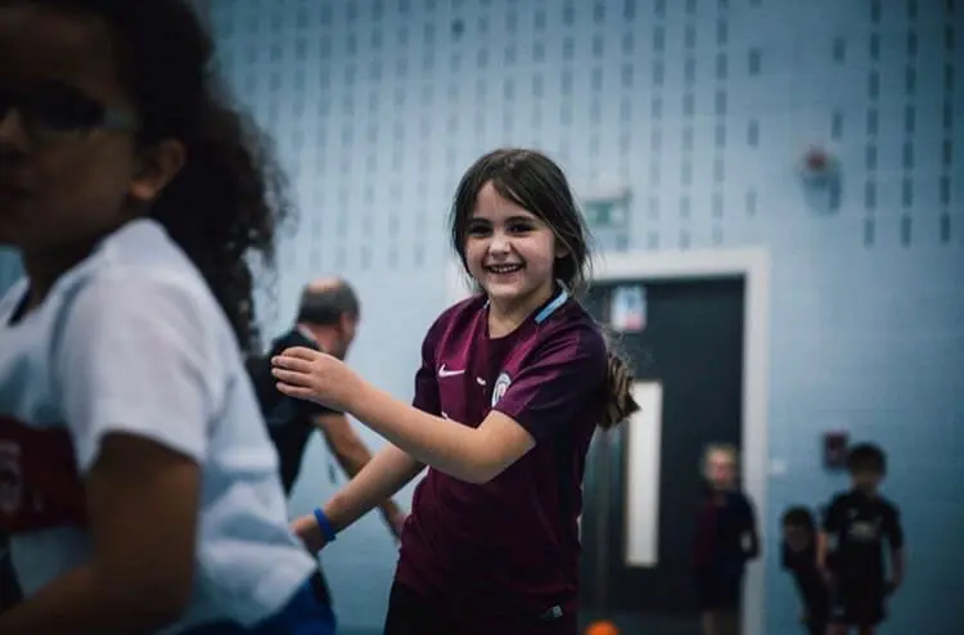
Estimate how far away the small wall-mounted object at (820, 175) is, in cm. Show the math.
Edge pixels: (820, 146), (821, 212)
Physical span ≈ 28.1 cm
Span in pixels = √((821 − 820)² + (212 − 146)²) = 66 px
Focal length ≈ 1140 px
Depth = focal length × physical span / span in pixels = 1140 × 28.1 / 66 = 485.4 cm
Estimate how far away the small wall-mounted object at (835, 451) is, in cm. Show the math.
Edge pixels: (835, 430), (835, 471)
Physical span ≈ 16.6 cm
Span in pixels = 471 − 430 = 41 px
Depth = focal length × physical span / span in pixels = 1140 × 16.6 / 41 = 461.6 cm
